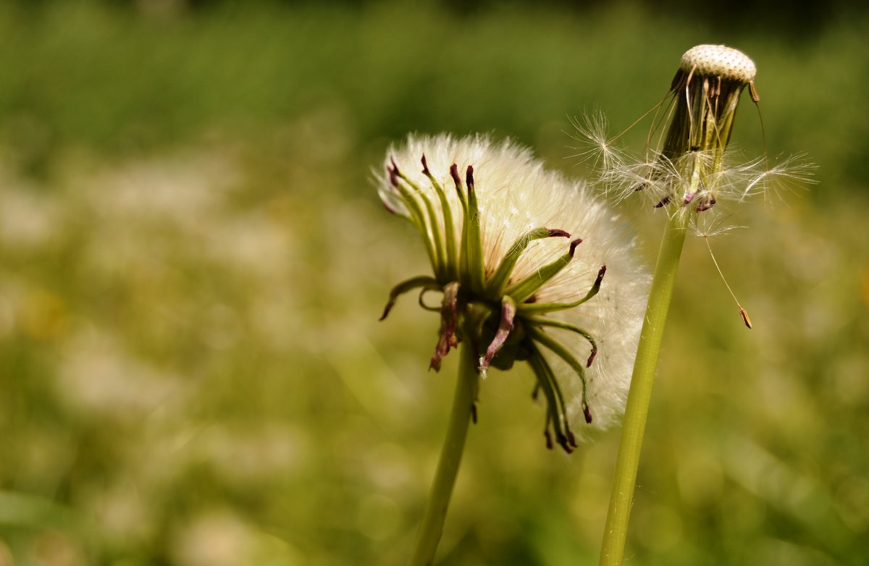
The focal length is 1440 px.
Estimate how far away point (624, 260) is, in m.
0.16
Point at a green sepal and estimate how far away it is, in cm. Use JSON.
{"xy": [447, 223], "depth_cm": 15.9}
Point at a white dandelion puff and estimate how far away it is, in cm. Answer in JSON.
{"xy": [524, 270], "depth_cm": 15.8}
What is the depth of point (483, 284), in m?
0.16
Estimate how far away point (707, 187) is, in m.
0.13
